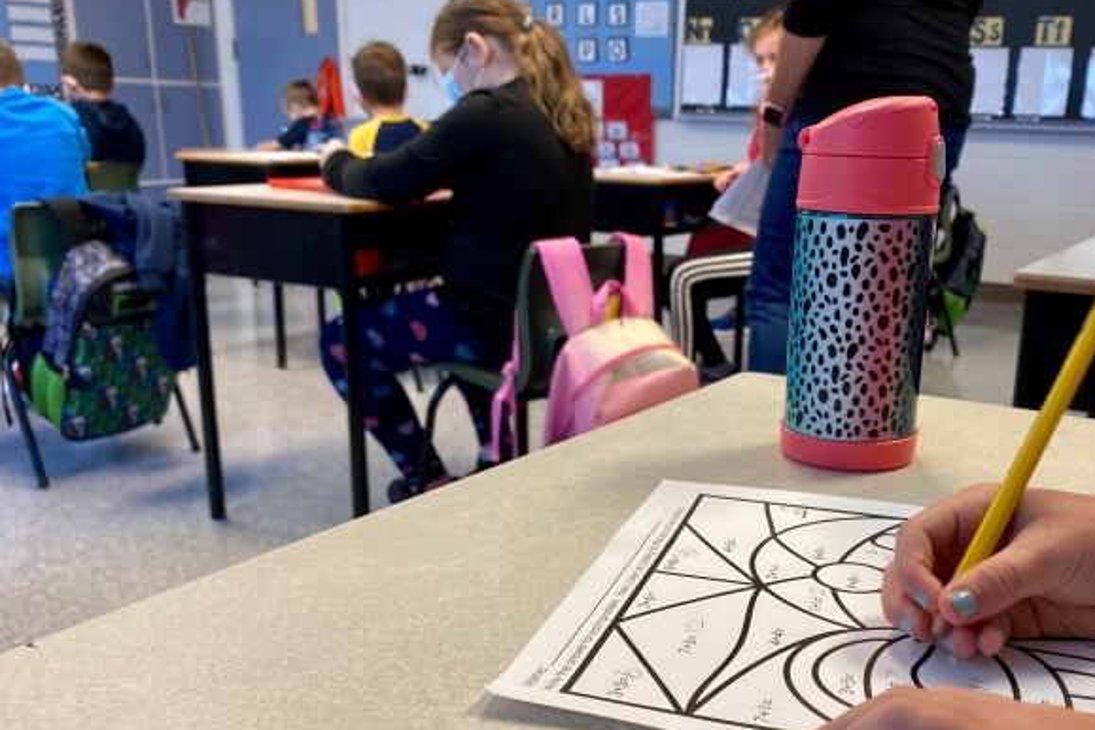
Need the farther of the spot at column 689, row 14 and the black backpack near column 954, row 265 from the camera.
the spot at column 689, row 14
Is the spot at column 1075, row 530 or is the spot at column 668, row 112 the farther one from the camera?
the spot at column 668, row 112
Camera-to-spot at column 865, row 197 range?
3.0 feet
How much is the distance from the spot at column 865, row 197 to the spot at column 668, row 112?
12.8 feet
